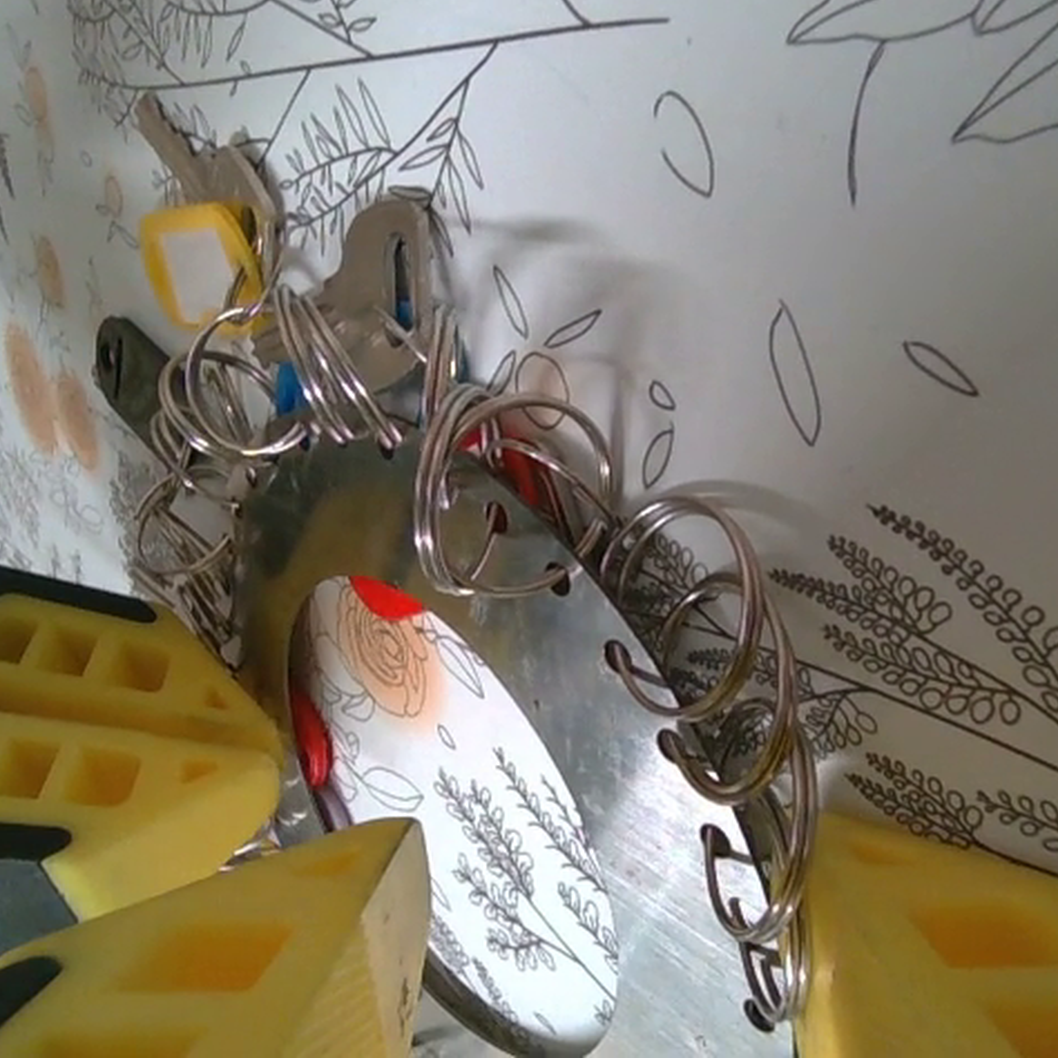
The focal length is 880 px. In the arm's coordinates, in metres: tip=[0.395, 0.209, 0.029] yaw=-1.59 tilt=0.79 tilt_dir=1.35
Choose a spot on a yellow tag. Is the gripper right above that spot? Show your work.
Yellow tag: pixel (197, 253)
Spot straight below the gripper: (675, 801)
Error right in the image ≈ -0.107 m
Error up in the image ≈ 0.063 m
Image right, in the arm's axes = (cos(yaw), sin(yaw)) = (cos(-1.59), sin(-1.59)) = (-0.019, -1.000)
Image up, in the arm's axes = (-sin(yaw), cos(yaw)) = (1.000, -0.019)
Move = error right × image right + error up × image up = -0.107 × (-0.019, -1.000) + 0.063 × (1.000, -0.019) = (0.065, 0.106) m
Goal = tip + move = (0.395, 0.209) + (0.065, 0.106) = (0.460, 0.315) m
Length of the move = √(0.065² + 0.106²) = 0.124 m
Lined up (within 0.02 m)? 0.124 ≥ 0.02, so no
